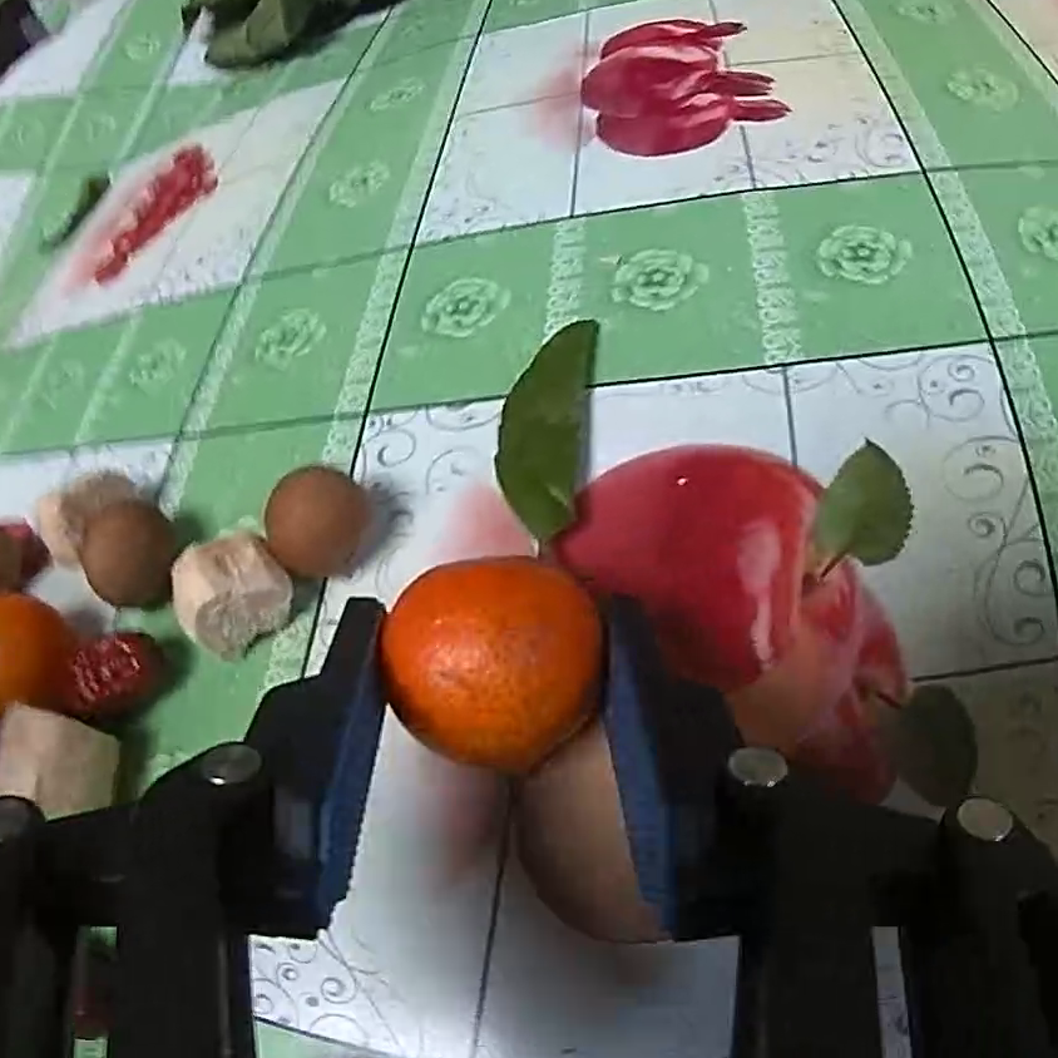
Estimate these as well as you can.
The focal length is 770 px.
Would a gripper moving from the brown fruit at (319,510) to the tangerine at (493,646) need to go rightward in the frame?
yes

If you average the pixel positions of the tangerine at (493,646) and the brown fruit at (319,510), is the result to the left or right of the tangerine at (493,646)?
left

